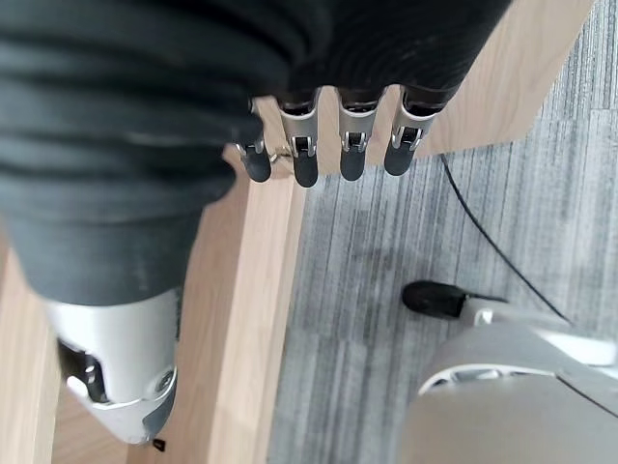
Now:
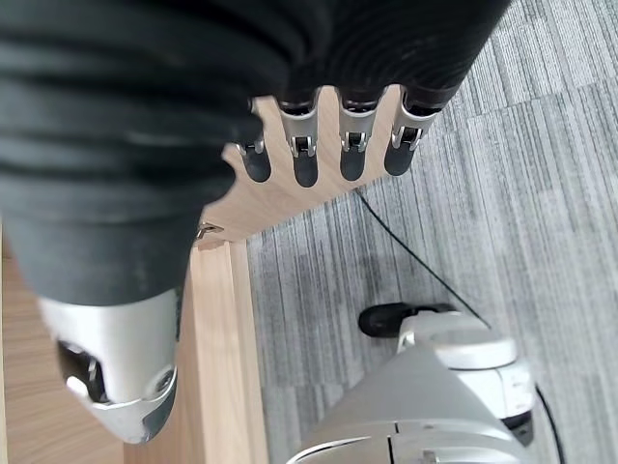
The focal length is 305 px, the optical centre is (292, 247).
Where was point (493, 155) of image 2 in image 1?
[608, 157]
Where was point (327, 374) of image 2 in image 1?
[355, 332]
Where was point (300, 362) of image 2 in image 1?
[331, 314]
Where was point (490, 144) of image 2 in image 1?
[607, 144]
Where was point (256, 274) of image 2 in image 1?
[310, 217]
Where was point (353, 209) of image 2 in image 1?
[433, 176]
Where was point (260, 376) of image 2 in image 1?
[287, 316]
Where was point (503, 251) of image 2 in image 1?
[583, 263]
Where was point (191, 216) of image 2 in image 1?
on the gripper
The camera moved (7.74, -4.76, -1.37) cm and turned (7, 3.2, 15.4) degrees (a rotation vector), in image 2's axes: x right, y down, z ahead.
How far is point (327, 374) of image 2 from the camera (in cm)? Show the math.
Same point in image 1: (355, 332)
Lens distortion: small
With the camera's turn undone = (355, 332) rotated by (-7, -3.2, -15.4) degrees = (366, 354)
Parallax in x = 366 - 327 = 39 px
Pixels from centre = 366 - 292 = 74 px
Depth = (focal length · move right - pixels from centre · move ahead) / parallax = (305 · 7.74 - 74 · (-1.37)) / 39 = (2360.7 - (-101.38)) / 39 = 2462.08 / 39 = 63.1 cm
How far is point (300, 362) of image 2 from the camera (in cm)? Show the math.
Same point in image 1: (331, 314)
Lens distortion: small
With the camera's turn undone = (331, 314) rotated by (-7, -3.2, -15.4) degrees = (337, 342)
Parallax in x = 337 - 300 = 37 px
Pixels from centre = 337 - 292 = 45 px
Depth = (focal length · move right - pixels from centre · move ahead) / parallax = (305 · 7.74 - 45 · (-1.37)) / 37 = (2360.7 - (-61.65)) / 37 = 2422.35 / 37 = 65.5 cm
